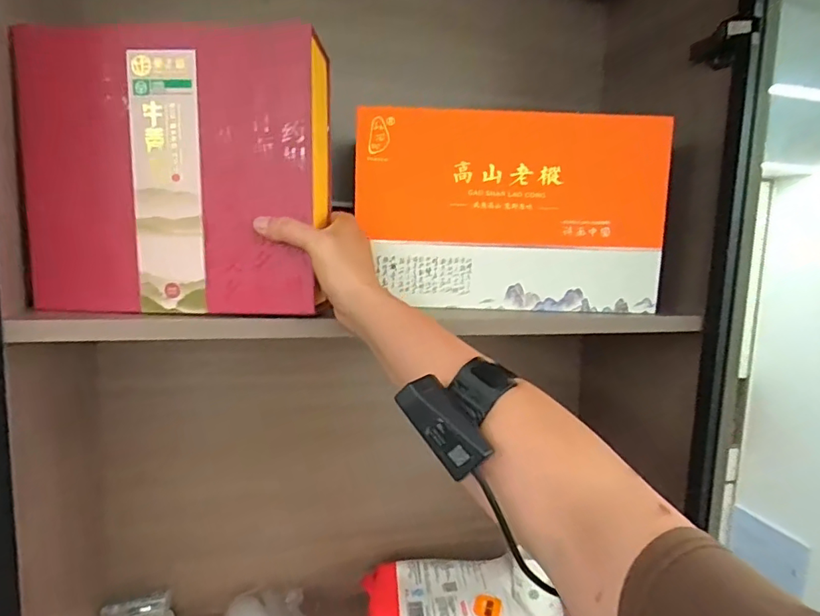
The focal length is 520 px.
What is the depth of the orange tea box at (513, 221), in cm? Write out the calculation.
Edge pixels: (354, 205), (666, 215)
Actual span ≈ 36.5 cm
Span in the image = √((666 − 354)² + (215 − 205)²) = 312 px
Distance = focal length × actual span / span in the image = 520 × 36.5 / 312 = 60.8 cm
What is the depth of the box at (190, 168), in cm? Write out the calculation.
Edge pixels: (20, 168), (330, 168)
Actual span ≈ 29.4 cm
Span in the image = 330 − 20 = 310 px
Distance = focal length × actual span / span in the image = 520 × 29.4 / 310 = 49.3 cm
